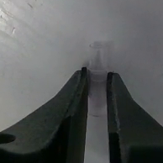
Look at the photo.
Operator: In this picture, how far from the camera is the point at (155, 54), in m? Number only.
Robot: 0.149
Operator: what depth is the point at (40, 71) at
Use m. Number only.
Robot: 0.153
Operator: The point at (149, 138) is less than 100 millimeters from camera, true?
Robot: yep
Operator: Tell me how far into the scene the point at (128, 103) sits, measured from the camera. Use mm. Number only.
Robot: 105
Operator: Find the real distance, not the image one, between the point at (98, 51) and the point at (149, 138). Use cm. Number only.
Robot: 7.6
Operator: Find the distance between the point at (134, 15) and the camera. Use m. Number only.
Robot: 0.141
